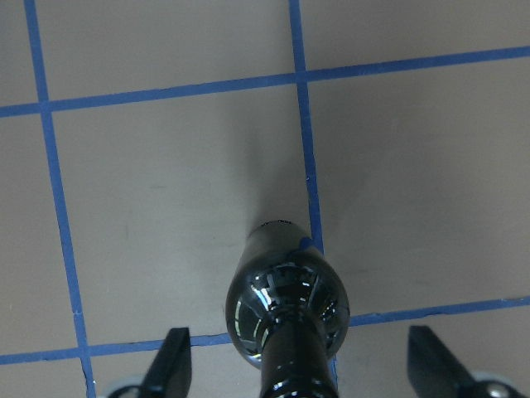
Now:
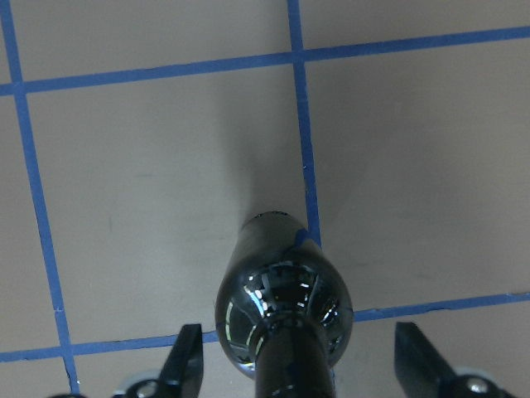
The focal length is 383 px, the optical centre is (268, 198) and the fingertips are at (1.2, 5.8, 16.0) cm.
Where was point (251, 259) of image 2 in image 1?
[257, 261]
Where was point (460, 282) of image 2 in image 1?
[456, 288]
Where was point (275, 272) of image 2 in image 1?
[279, 272]
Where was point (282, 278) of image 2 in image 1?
[286, 277]
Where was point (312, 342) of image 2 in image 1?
[312, 334]
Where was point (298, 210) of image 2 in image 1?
[302, 219]
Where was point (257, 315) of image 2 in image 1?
[262, 310]
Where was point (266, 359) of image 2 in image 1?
[270, 350]
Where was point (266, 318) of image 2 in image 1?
[270, 311]
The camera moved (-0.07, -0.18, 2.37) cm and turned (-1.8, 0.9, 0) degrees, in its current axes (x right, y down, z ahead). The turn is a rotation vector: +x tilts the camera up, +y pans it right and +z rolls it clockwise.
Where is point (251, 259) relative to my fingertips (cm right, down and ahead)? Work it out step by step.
Same point in image 1: (257, 261)
Lens distortion: small
Without the rotation = (257, 261) rotated by (1.8, -0.9, 0) degrees = (251, 249)
Disparity in y = 249 - 259 = -10 px
Pixels from centre = 249 - 198 = 51 px
Depth = (focal length * move down - pixels from centre * move ahead) / disparity = (383 * (-0.18) - 51 * 2.37) / (-10) = (-68.94 - 120.87) / (-10) = -189.81 / (-10) = 19.0 cm
Right of the camera = (x - centre x) * depth / focal length = (251 - 268) * 19.0 / 383 = -0.8 cm
Down from the camera = (y - centre y) * depth / focal length = (259 - 198) * 19.0 / 383 = 3.0 cm
Offset = (right, down, depth) - fingertips = (-0.8, 3.0, 19.0) - (1.2, 5.8, 16.0) = (-2.0, -2.8, 3.0) cm
Between the fingers? no
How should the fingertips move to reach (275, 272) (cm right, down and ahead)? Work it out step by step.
Same point in image 1: (279, 272)
Lens distortion: small
Without the rotation = (279, 272) rotated by (1.8, -0.9, 0) degrees = (273, 260)
Disparity in y = 260 - 272 = -12 px
Pixels from centre = 260 - 198 = 62 px
Depth = (focal length * move down - pixels from centre * move ahead) / disparity = (383 * (-0.18) - 62 * 2.37) / (-12) = (-68.94 - 146.94) / (-12) = -215.88 / (-12) = 18.0 cm
Right of the camera = (x - centre x) * depth / focal length = (275 - 268) * 18.0 / 383 = 0.3 cm
Down from the camera = (y - centre y) * depth / focal length = (272 - 198) * 18.0 / 383 = 3.5 cm
Offset = (right, down, depth) - fingertips = (0.3, 3.5, 18.0) - (1.2, 5.8, 16.0) = (-0.9, -2.3, 2.0) cm
Between the fingers? no
